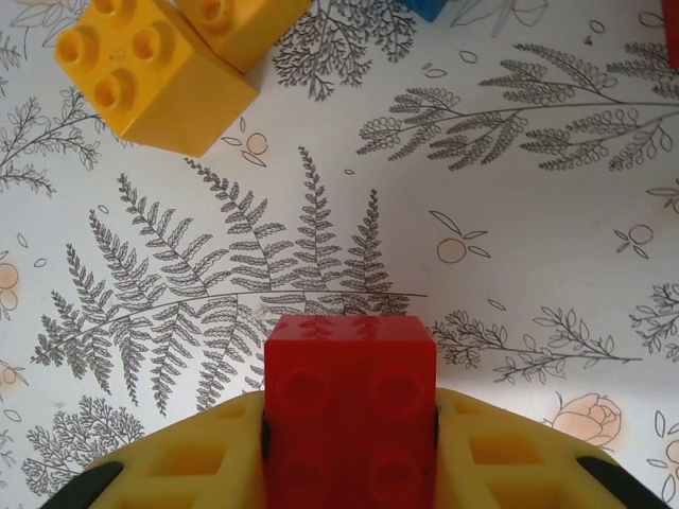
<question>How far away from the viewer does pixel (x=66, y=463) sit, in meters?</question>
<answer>About 0.173 meters</answer>
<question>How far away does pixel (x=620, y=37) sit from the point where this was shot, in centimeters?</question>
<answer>About 11.3 centimeters</answer>
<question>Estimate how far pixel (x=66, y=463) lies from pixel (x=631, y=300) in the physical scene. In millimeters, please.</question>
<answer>About 221 millimeters</answer>
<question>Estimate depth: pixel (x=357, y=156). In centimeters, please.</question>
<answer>About 13.3 centimeters</answer>
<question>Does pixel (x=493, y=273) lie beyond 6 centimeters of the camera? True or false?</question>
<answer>True</answer>
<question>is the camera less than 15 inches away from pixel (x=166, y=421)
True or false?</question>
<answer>True</answer>
